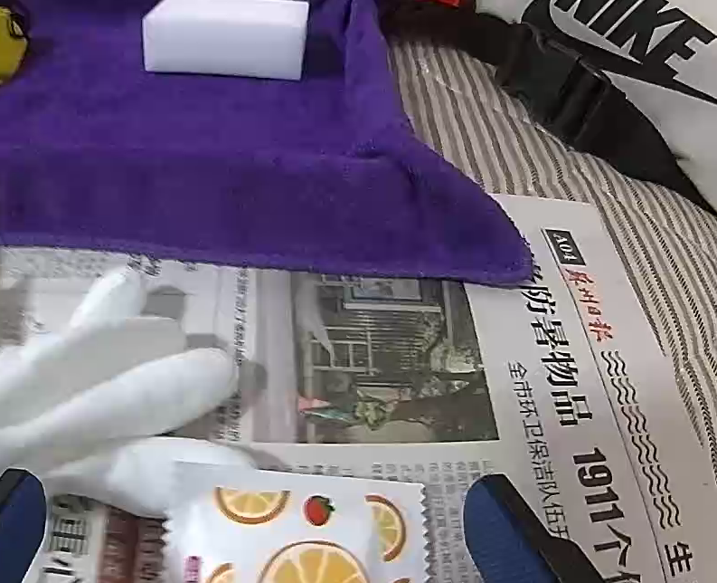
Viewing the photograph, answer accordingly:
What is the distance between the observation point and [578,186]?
0.843 ft

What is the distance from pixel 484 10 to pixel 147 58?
0.222m

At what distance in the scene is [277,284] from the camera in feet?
0.592

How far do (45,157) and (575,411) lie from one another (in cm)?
19.1

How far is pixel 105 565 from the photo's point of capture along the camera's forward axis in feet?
0.370

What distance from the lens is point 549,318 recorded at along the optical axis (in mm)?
192

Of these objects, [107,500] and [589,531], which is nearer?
[107,500]

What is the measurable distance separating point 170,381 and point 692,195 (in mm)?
296

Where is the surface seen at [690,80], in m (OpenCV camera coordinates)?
(0.181, -0.112, 0.243)

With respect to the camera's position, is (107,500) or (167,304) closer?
(107,500)

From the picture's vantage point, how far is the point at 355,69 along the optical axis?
24.4 centimetres

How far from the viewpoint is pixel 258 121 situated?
23.7cm

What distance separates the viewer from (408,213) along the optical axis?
0.180 meters

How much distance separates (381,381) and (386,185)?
0.061m

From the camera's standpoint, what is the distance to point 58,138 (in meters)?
0.215

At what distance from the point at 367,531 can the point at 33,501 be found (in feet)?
0.246

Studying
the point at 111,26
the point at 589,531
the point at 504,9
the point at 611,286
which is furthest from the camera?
the point at 504,9

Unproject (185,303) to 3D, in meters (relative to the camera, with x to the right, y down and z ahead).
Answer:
(-0.054, 0.004, 0.170)

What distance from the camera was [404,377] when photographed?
0.543 ft

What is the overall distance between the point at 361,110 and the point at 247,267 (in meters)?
0.083

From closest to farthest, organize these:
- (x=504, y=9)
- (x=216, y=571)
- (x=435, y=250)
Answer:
(x=216, y=571)
(x=435, y=250)
(x=504, y=9)

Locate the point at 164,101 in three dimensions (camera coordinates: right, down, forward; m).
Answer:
(-0.089, -0.091, 0.241)
